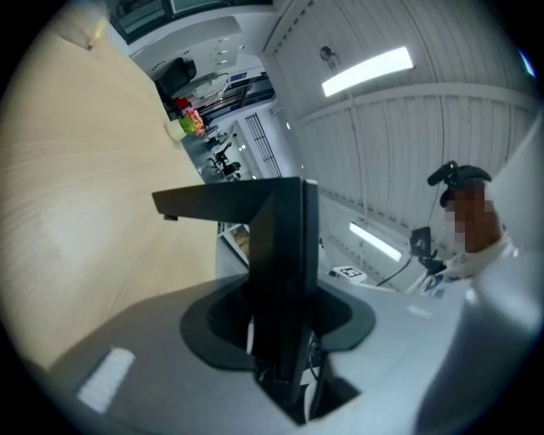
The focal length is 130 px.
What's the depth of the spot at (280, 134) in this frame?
That's 4276 millimetres.
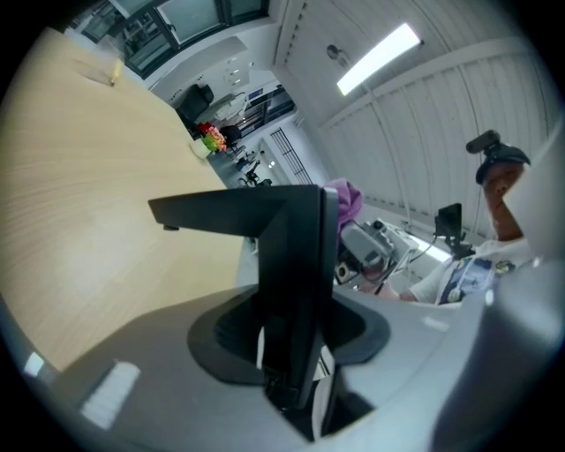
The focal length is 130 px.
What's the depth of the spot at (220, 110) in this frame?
That's 2135 millimetres.
